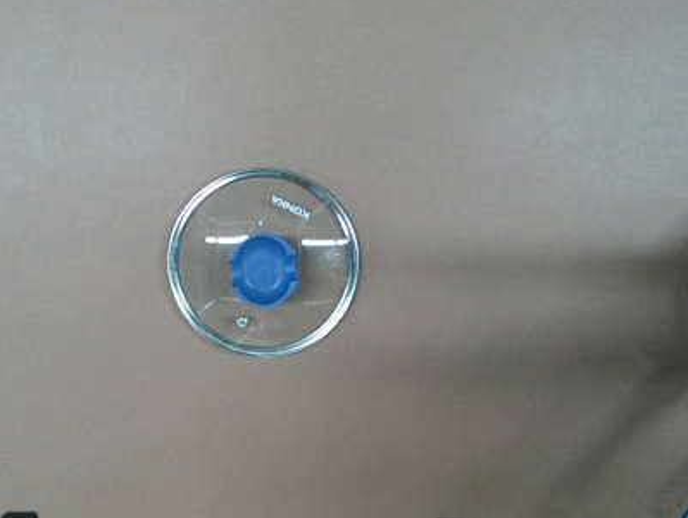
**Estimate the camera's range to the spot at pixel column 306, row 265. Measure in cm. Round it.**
62 centimetres

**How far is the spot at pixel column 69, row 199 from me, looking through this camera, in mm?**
586 millimetres

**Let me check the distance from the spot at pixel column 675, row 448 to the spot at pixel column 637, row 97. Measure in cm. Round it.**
34 centimetres

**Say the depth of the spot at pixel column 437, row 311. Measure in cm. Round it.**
64 centimetres

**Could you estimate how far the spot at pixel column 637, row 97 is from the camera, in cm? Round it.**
63 centimetres

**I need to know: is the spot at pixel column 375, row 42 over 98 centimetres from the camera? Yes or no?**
no

